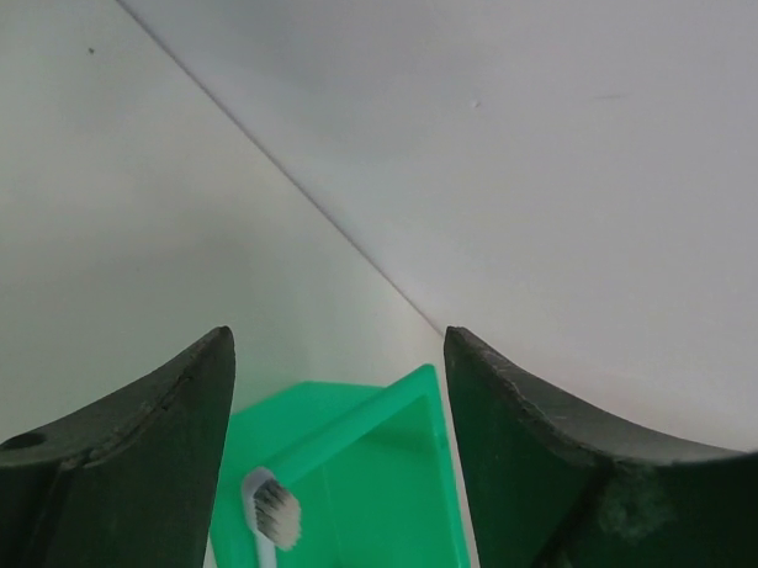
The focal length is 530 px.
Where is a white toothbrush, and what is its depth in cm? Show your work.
Pixel: (271, 505)
Endpoints: (248, 522), (300, 507)
Size in the image = √((300 − 248)² + (522 − 507)²) = 54 px
True size ≈ 1.5 cm
Distance from the camera = focal length × true size ÷ size in the image = 530 × 1.5 ÷ 54 = 14.7 cm
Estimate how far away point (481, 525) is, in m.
0.104
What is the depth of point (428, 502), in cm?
23.9
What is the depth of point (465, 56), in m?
0.182
